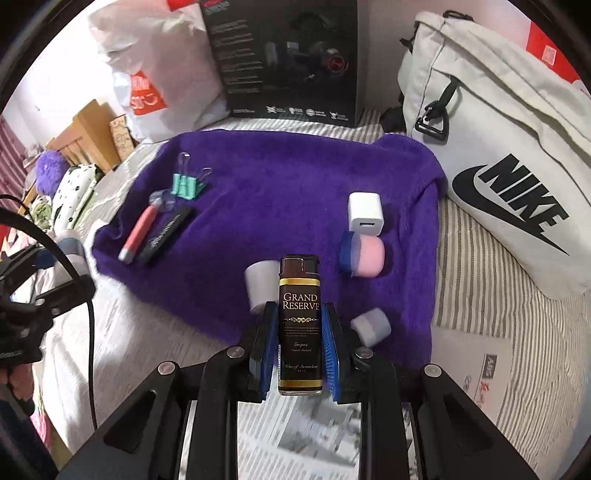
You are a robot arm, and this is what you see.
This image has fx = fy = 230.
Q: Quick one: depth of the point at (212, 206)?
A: About 22.9 centimeters.
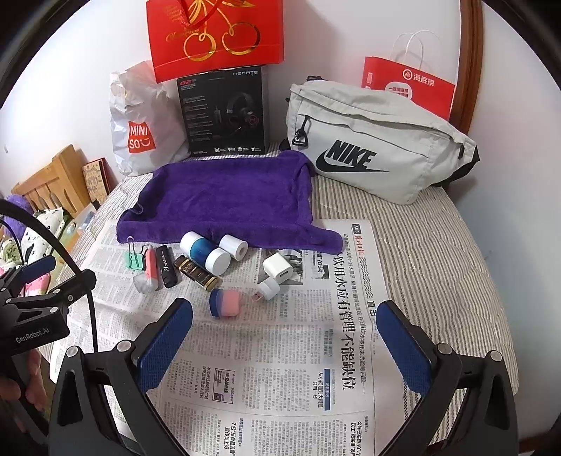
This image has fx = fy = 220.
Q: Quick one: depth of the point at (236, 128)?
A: About 47.5 centimeters.
